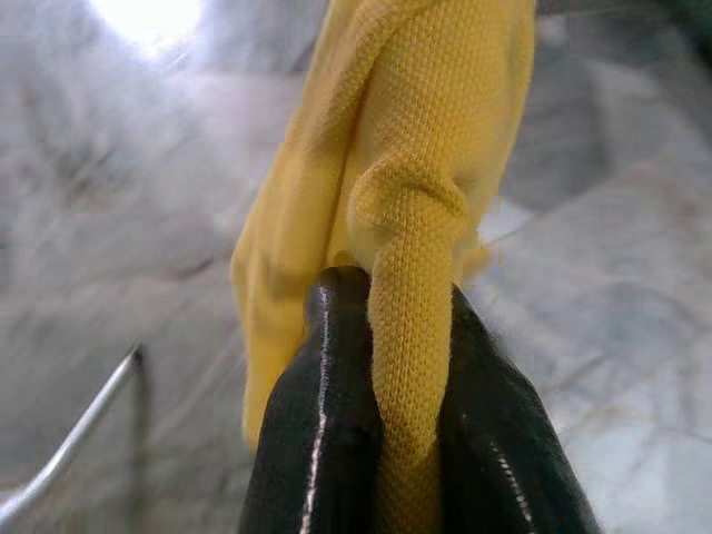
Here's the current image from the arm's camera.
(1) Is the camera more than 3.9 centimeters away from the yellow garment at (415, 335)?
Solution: Yes.
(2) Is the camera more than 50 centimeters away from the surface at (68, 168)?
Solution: Yes.
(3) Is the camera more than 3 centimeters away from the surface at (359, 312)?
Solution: Yes.
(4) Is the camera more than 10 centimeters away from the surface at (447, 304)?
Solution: No.
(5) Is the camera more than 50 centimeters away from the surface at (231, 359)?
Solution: Yes.
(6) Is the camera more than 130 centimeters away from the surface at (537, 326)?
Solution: No.
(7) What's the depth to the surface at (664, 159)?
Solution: It's about 88.2 centimeters away.
